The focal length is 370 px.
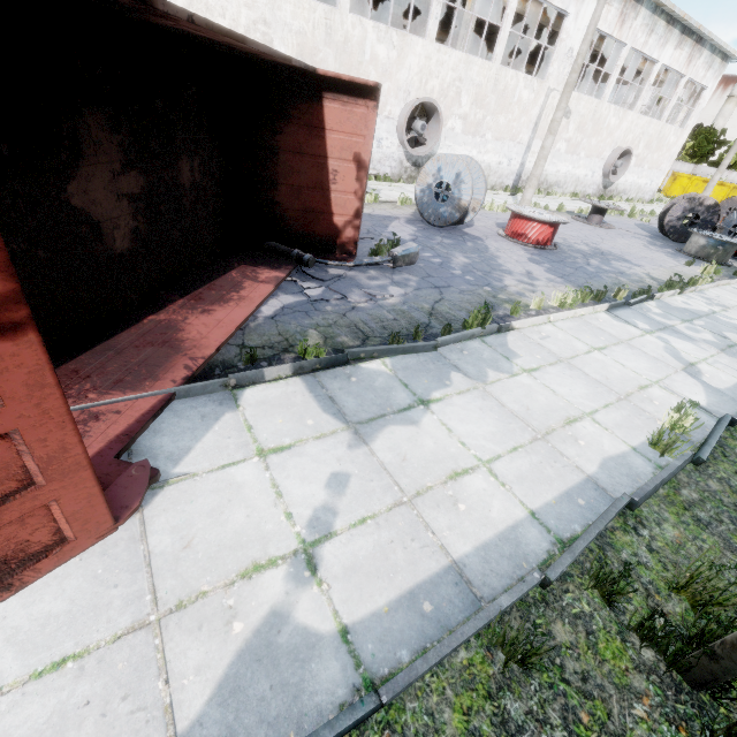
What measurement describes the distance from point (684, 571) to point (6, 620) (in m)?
4.88

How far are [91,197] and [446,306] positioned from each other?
539cm

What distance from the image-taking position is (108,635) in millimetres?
2199

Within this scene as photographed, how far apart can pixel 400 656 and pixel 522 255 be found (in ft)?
36.0

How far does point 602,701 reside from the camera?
234 cm

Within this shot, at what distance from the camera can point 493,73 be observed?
57.1 ft

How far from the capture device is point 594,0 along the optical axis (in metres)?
18.0

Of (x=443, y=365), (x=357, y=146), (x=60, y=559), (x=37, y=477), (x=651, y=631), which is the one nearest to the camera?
(x=37, y=477)

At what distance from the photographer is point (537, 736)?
84.5 inches

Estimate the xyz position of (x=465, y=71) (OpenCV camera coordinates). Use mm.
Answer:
(4402, -13416, 16672)

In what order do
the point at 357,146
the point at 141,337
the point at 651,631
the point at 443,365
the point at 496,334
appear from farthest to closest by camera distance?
the point at 357,146, the point at 496,334, the point at 443,365, the point at 141,337, the point at 651,631

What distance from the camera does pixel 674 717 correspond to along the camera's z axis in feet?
7.64

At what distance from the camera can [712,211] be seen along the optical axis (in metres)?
16.6

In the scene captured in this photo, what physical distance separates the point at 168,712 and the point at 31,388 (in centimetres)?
184

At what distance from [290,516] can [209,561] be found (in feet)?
2.14

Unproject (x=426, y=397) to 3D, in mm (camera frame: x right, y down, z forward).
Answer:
(723, 365, 4582)

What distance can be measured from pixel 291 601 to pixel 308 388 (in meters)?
2.29

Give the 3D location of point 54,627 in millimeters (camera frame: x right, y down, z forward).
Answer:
(-1863, 1535, 2188)

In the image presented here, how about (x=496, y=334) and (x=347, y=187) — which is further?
(x=347, y=187)

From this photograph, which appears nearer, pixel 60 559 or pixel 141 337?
pixel 60 559

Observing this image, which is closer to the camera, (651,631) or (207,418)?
(651,631)

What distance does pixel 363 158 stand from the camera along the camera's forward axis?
22.9ft

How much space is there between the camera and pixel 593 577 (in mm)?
2770
